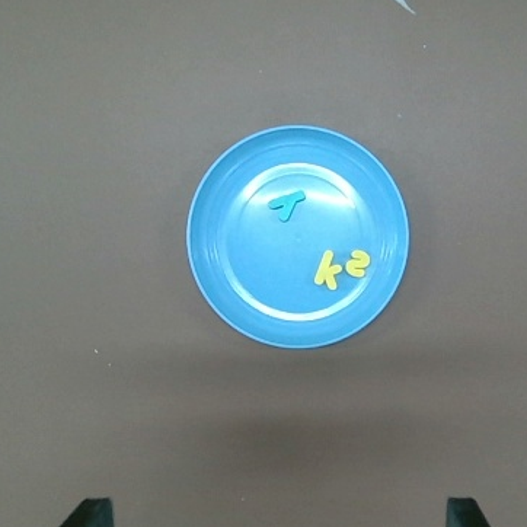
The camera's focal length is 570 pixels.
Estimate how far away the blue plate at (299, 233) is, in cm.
50.6
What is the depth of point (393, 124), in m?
0.515
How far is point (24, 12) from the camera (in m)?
0.505
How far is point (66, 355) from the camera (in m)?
0.540
